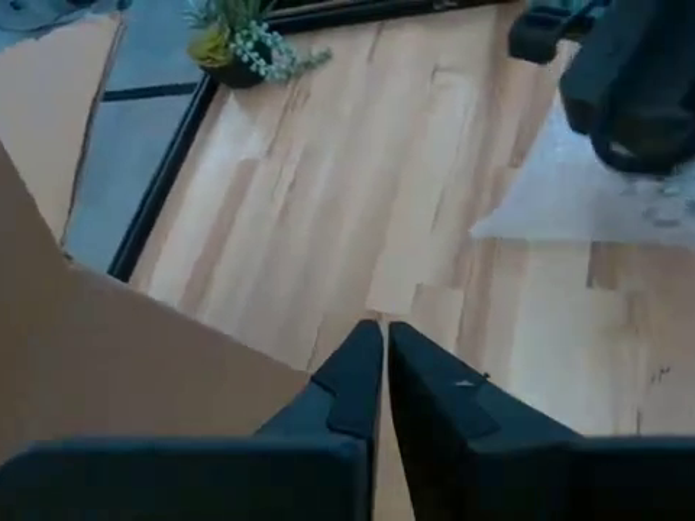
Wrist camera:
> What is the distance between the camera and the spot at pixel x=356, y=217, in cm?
48.0 cm
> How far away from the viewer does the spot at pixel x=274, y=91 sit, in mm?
621 mm
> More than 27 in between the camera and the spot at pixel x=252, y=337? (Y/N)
N
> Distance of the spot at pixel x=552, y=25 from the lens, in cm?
26.3 cm
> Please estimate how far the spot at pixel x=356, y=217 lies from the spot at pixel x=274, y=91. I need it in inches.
9.9 in
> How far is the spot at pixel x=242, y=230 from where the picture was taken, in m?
0.534 m
